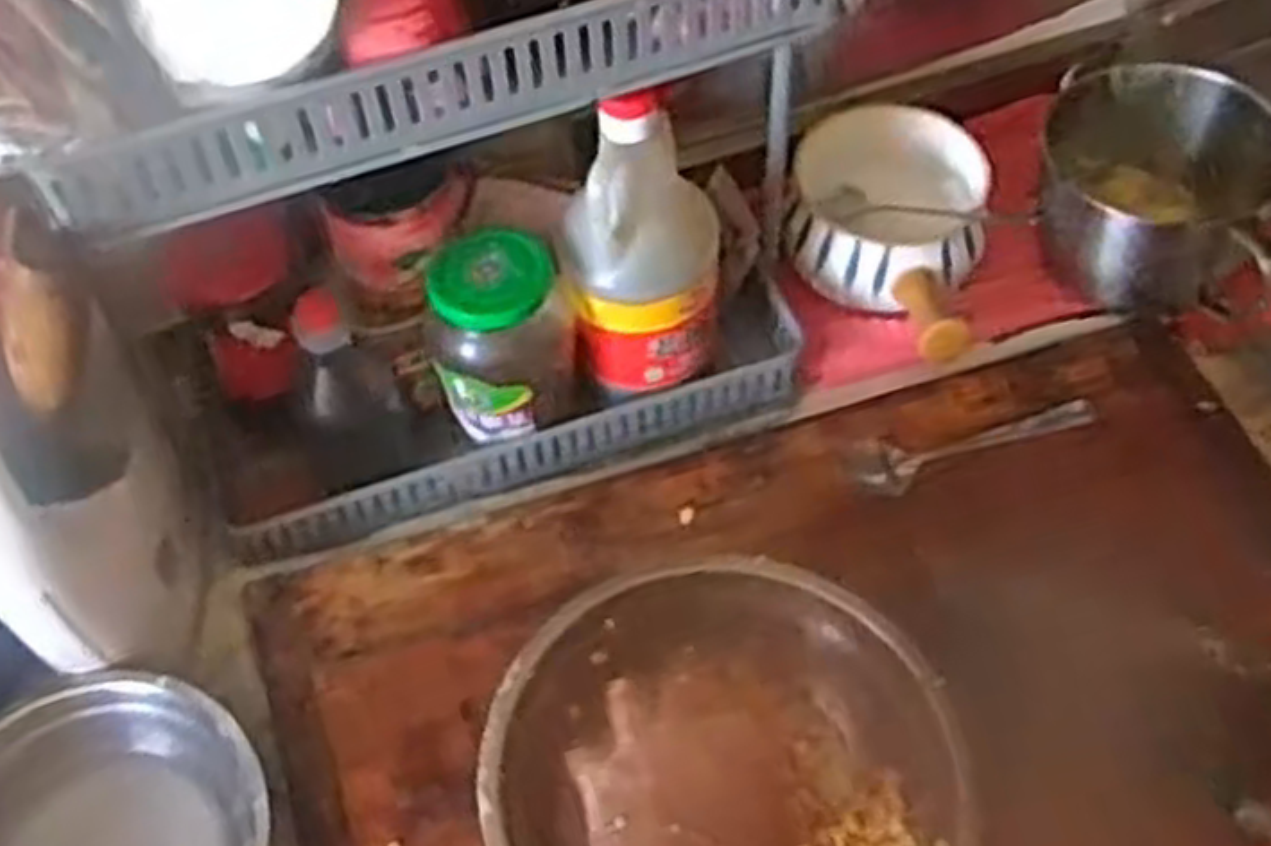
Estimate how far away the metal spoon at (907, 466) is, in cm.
72.2
